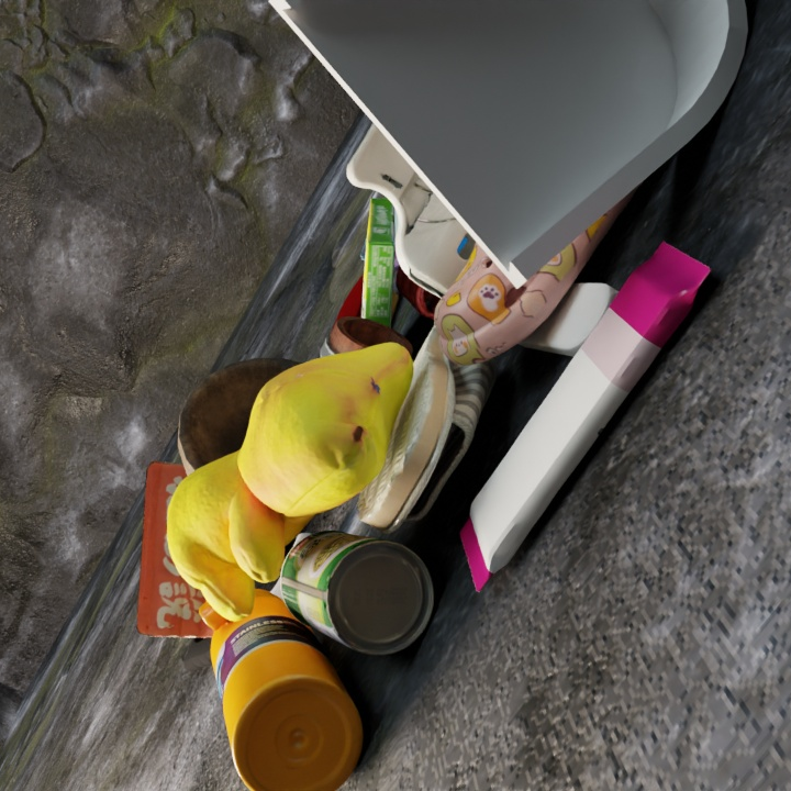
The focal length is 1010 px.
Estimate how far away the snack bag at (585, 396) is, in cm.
52.4
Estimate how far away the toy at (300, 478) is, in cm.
63.7
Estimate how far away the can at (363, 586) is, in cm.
63.1
